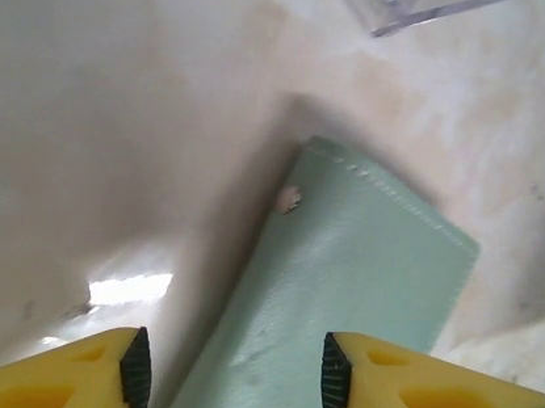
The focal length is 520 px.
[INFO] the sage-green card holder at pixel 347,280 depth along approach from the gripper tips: 3.2 centimeters
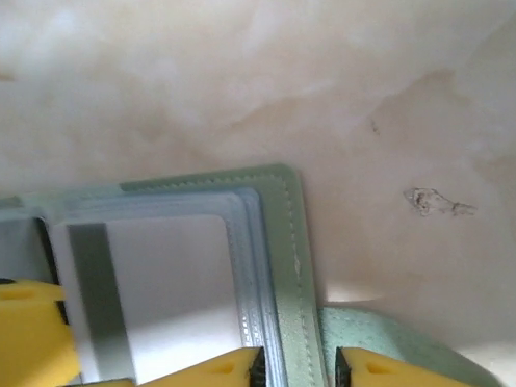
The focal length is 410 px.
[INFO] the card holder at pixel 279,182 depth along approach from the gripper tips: 3.4 centimeters
